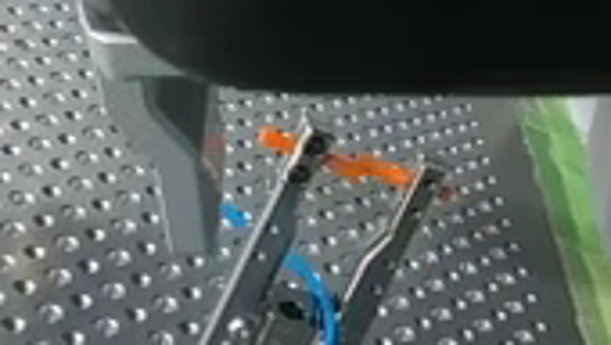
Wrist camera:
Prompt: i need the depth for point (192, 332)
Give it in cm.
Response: Point (192, 332) sits about 39.9cm away.

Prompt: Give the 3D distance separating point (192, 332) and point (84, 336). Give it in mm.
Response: Around 41mm, point to point.

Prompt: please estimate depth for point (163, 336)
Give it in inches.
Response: Close to 15.5in.

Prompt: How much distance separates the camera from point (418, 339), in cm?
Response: It's 44.6cm away.

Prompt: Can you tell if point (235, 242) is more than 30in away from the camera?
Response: Nope.

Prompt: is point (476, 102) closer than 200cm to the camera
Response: Yep.

